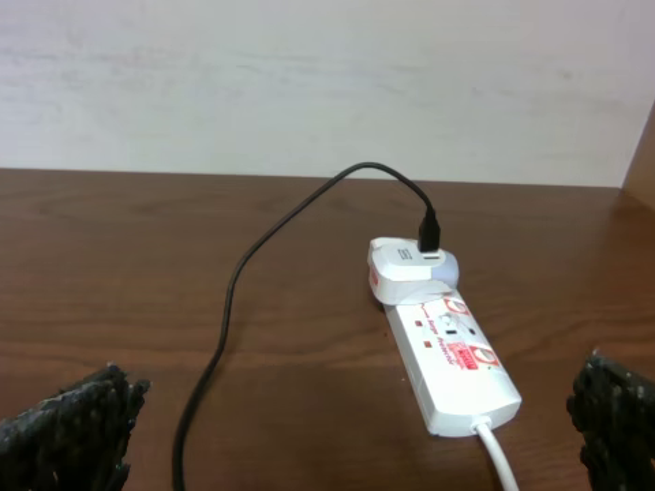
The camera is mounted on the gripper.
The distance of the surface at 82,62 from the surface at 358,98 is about 325 mm.
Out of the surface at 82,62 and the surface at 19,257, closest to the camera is the surface at 19,257.
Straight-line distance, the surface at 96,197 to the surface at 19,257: 128 mm.
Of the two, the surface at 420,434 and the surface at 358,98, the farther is the surface at 358,98.
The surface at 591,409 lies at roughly 83 mm from the camera.
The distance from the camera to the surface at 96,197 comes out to 519 mm.
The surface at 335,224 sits 504 mm from the camera.
